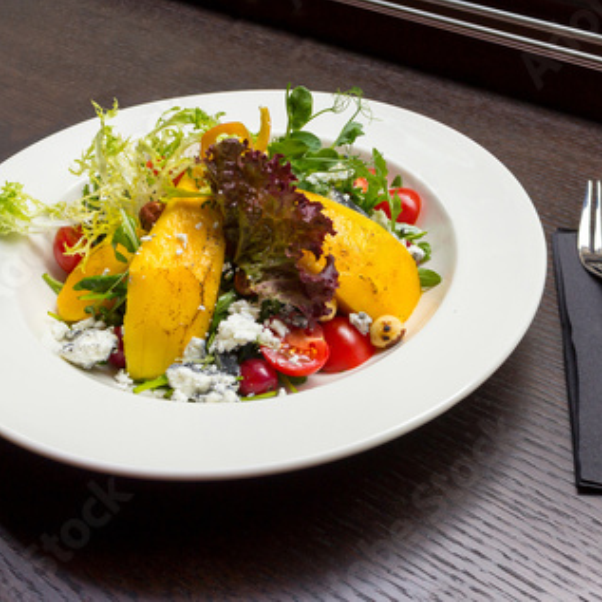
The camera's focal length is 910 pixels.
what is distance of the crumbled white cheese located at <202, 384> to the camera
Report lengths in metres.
About 0.406 m from the camera.
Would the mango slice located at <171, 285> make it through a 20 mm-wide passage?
no
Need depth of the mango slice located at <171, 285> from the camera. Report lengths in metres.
0.425 m from the camera.
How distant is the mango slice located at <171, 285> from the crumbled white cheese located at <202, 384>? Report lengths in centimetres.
Somewhere around 5.1 cm.
